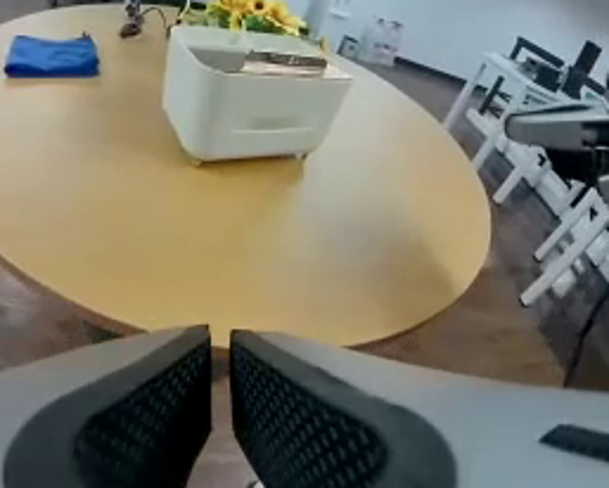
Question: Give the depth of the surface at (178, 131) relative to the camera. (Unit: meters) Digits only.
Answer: 0.340

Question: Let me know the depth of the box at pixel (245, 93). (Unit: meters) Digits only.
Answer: 0.308

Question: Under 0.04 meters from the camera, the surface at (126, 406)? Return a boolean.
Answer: false

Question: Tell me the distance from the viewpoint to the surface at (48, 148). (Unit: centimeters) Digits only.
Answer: 28.6

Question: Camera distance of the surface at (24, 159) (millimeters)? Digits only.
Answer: 264

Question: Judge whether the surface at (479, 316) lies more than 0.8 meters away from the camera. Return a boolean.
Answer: true

